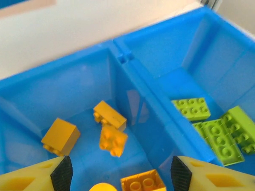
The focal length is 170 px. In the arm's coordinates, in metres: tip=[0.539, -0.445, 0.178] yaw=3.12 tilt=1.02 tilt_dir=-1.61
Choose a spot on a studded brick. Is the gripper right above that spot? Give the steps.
Studded brick: pixel (144, 188)
Where the gripper would land: (120, 188)
Gap right in the picture ~ 0.028 m
Gap up in the picture ~ 0.000 m
Picture right, in the arm's axes = (cos(yaw), sin(yaw)) = (cos(3.12), sin(3.12)) = (-1.000, 0.022)
Picture up, in the arm's axes = (-sin(yaw), cos(yaw)) = (-0.022, -1.000)
Move = gap right * picture right + gap up * picture up = 0.028 * (-1.000, 0.022) + 0.000 * (-0.022, -1.000) = (-0.028, 0.001) m
Goal = tip + move = (0.539, -0.445) + (-0.028, 0.001) = (0.511, -0.444) m
Distance to move = sqrt((-0.028)**2 + 0.001**2) = 0.028 m
Lined up (within 0.02 m)? 0.028 >= 0.02, so no
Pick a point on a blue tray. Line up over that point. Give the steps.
Blue tray: pixel (148, 111)
Where the gripper would land: (120, 188)
Gap right in the picture ~ 0.030 m
Gap up in the picture ~ 0.063 m
Picture right, in the arm's axes = (cos(yaw), sin(yaw)) = (cos(3.12), sin(3.12)) = (-1.000, 0.022)
Picture up, in the arm's axes = (-sin(yaw), cos(yaw)) = (-0.022, -1.000)
Move = gap right * picture right + gap up * picture up = 0.030 * (-1.000, 0.022) + 0.063 * (-0.022, -1.000) = (-0.031, -0.062) m
Goal = tip + move = (0.539, -0.445) + (-0.031, -0.062) = (0.508, -0.507) m
Distance to move = sqrt((-0.031)**2 + (-0.062)**2) = 0.069 m
Lined up before moving (within 0.02 m)? 0.069 >= 0.02, so no
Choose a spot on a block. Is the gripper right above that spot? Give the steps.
Block: pixel (60, 137)
Where the gripper would land: (120, 188)
Gap right in the picture ~ -0.078 m
Gap up in the picture ~ 0.061 m
Picture right, in the arm's axes = (cos(yaw), sin(yaw)) = (cos(3.12), sin(3.12)) = (-1.000, 0.022)
Picture up, in the arm's axes = (-sin(yaw), cos(yaw)) = (-0.022, -1.000)
Move = gap right * picture right + gap up * picture up = -0.078 * (-1.000, 0.022) + 0.061 * (-0.022, -1.000) = (0.077, -0.063) m
Goal = tip + move = (0.539, -0.445) + (0.077, -0.063) = (0.616, -0.508) m
Distance to move = sqrt(0.077**2 + (-0.063)**2) = 0.099 m
Lined up (within 0.02 m)? 0.099 >= 0.02, so no
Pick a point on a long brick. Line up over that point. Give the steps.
Long brick: pixel (110, 115)
Where the gripper would land: (120, 188)
Gap right in the picture ~ -0.013 m
Gap up in the picture ~ 0.092 m
Picture right, in the arm's axes = (cos(yaw), sin(yaw)) = (cos(3.12), sin(3.12)) = (-1.000, 0.022)
Picture up, in the arm's axes = (-sin(yaw), cos(yaw)) = (-0.022, -1.000)
Move = gap right * picture right + gap up * picture up = -0.013 * (-1.000, 0.022) + 0.092 * (-0.022, -1.000) = (0.011, -0.092) m
Goal = tip + move = (0.539, -0.445) + (0.011, -0.092) = (0.550, -0.537) m
Distance to move = sqrt(0.011**2 + (-0.092)**2) = 0.093 m
Lined up before moving (within 0.02 m)? 0.093 >= 0.02, so no
